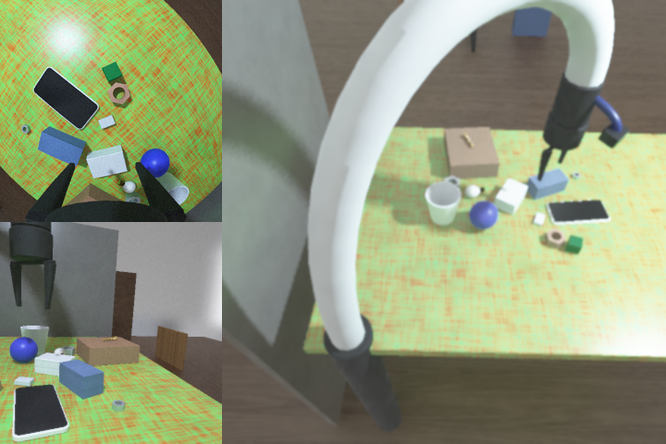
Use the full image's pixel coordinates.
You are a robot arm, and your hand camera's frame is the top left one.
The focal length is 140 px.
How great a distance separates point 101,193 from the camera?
0.299 metres

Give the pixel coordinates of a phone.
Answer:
(65, 98)

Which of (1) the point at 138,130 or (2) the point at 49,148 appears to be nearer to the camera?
(2) the point at 49,148

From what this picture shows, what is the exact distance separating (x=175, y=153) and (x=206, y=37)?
1.324m

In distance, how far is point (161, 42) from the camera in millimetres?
264

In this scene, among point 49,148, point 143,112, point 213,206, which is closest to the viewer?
point 49,148

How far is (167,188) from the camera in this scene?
0.816 feet

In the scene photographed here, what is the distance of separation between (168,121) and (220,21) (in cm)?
166.6

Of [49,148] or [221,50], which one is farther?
[221,50]

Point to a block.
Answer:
(106, 161)

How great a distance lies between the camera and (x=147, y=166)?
0.250 meters

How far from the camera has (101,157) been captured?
26.3 centimetres

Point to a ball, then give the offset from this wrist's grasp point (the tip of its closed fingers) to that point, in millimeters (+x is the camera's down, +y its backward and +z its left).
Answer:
[156,161], offset (38, -102, -96)

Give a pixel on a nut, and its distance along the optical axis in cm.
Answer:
(124,98), 26.0 cm

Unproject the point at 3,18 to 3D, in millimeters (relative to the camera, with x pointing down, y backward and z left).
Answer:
(-260, -229, 298)

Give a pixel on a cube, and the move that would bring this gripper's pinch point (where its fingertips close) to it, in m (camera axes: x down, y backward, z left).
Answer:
(112, 71), offset (-0.134, -0.100, -0.008)

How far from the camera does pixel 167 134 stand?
299 mm

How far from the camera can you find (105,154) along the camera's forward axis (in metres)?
0.264

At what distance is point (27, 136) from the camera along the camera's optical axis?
285 millimetres

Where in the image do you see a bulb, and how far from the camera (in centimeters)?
[127,185], 29.0 centimeters

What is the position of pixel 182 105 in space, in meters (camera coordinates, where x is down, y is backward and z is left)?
(-0.012, -0.289, -0.168)

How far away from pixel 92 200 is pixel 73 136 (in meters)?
0.157
